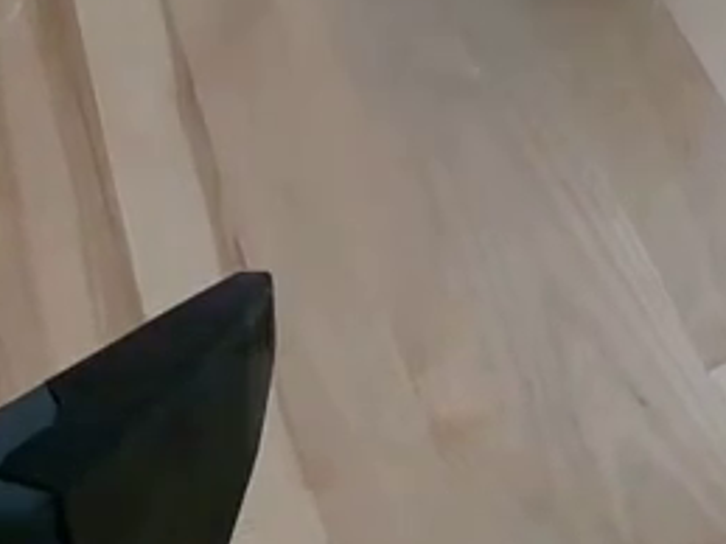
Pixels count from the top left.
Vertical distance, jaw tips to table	20 centimetres
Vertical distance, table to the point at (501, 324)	0 centimetres
